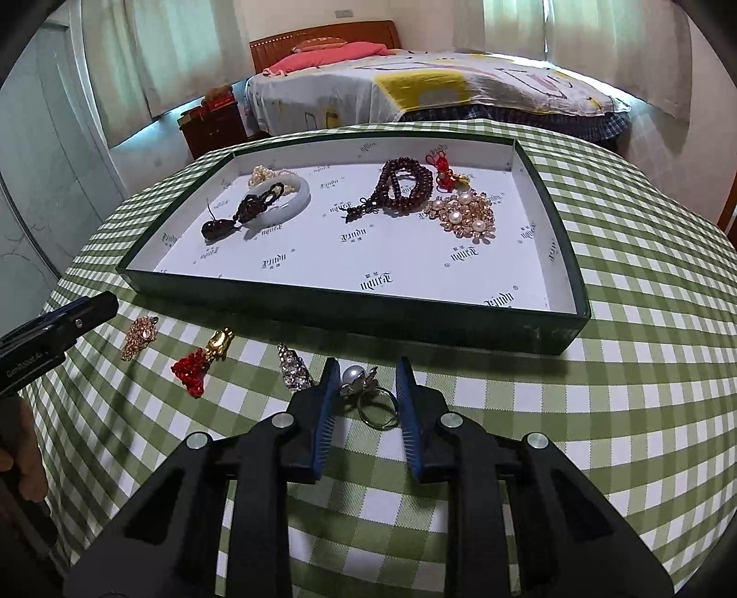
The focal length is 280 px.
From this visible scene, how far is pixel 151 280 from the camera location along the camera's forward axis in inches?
6.45

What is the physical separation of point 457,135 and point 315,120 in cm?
65.8

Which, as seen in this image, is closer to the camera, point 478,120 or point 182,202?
point 182,202

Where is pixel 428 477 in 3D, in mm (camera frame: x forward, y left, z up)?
(61, -15, -46)

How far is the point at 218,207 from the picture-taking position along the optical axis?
27.0 cm

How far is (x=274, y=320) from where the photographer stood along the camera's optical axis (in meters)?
0.161

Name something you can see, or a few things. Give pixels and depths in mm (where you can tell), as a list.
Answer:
- white bangle (277, 202)
- pearl ring (369, 395)
- green tray (349, 322): 139 mm
- crystal clip (295, 372): 128 mm
- dark red bead string (405, 184)

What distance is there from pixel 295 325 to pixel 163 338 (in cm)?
10.8

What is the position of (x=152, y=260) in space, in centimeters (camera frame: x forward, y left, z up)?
(21.5, 20.8, 3.6)

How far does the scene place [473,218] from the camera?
185 mm

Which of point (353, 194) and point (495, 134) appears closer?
point (353, 194)

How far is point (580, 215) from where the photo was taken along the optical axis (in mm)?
191

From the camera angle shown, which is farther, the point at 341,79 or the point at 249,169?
the point at 341,79

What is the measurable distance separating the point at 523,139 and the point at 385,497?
482 millimetres

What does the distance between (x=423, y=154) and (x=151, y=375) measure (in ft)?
0.987

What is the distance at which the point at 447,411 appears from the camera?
80 mm

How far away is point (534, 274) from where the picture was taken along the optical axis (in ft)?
0.508

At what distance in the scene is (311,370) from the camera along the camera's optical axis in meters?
0.138
